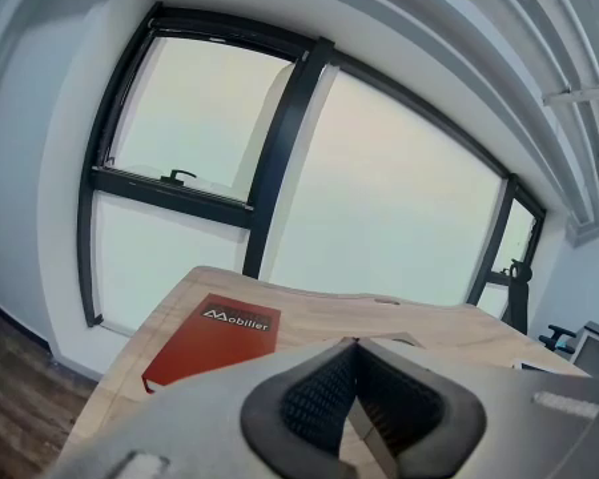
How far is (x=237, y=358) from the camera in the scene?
0.290 metres

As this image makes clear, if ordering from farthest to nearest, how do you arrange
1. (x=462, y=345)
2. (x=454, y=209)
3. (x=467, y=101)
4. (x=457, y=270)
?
(x=457, y=270)
(x=454, y=209)
(x=467, y=101)
(x=462, y=345)

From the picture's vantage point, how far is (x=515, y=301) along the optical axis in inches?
32.68

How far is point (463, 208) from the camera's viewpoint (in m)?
1.071

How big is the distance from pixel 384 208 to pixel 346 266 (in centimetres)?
38.6

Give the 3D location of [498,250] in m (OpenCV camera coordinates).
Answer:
(1.646, 0.092, 1.161)

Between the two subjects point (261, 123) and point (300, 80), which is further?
point (261, 123)

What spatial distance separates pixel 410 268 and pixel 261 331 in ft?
3.553

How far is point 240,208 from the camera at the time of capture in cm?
88.1

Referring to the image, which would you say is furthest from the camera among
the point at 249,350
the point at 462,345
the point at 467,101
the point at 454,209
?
the point at 454,209

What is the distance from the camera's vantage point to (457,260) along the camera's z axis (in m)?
1.167

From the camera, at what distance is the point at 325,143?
912mm

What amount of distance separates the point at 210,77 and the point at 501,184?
2.049m

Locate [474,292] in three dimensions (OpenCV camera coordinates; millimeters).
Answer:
(1392, 439, 1198)

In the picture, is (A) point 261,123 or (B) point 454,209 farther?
(B) point 454,209

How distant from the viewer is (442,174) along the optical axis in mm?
1000

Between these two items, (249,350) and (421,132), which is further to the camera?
(421,132)

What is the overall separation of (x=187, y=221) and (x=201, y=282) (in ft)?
1.546

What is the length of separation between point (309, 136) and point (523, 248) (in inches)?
88.80

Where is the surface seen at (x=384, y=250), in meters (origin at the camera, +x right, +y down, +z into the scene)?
(0.481, 0.065, 1.077)

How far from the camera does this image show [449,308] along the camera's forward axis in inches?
29.64

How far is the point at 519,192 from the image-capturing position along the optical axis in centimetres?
103.0

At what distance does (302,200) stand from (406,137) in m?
0.676
